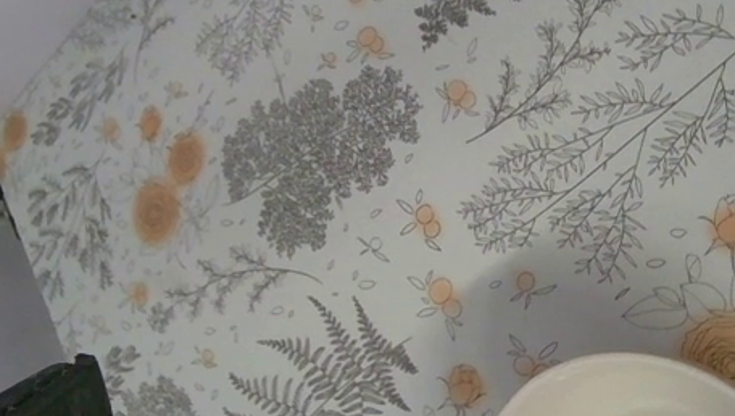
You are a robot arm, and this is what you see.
Operator: I'd like the distance from the camera to point 239,320. I need it in mm. Reply in plain English.
Robot: Roughly 402 mm from the viewpoint.
Operator: Out of point 703,33 and point 47,221, which one is the farther away? Reply in plain English.
Robot: My answer is point 47,221.
Operator: Give the depth of point 582,8 relative to the camera. I need it in mm. Reply in plain English.
Robot: Roughly 295 mm.
Operator: By what amount is point 213,174 deeper than point 614,360? I need it in mm. Reply in plain English.
Robot: It's 181 mm farther away.
Operator: Let me know the depth of point 84,187. I need it in mm. Reply in plain English.
Robot: Estimated at 475 mm.
